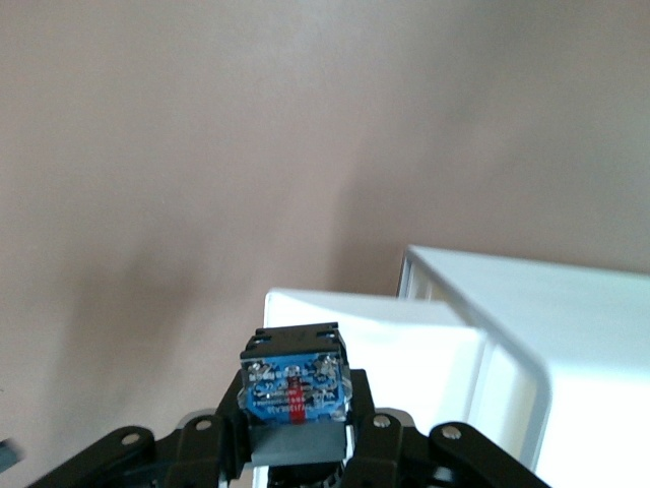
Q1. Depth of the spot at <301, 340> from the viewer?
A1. 5.7 in.

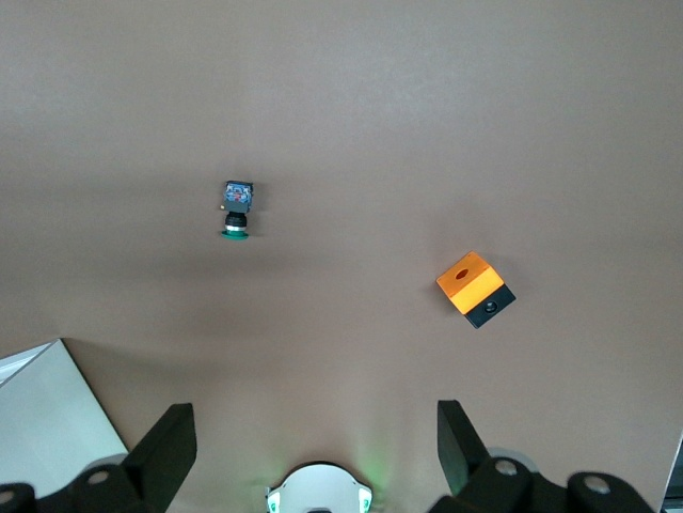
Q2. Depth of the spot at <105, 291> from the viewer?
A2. 24.3 in.

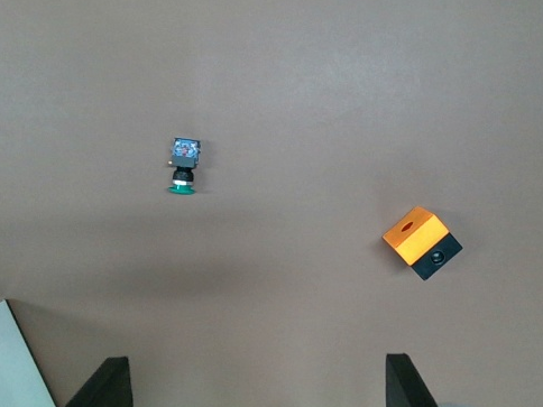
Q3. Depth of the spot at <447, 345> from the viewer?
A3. 27.2 in.

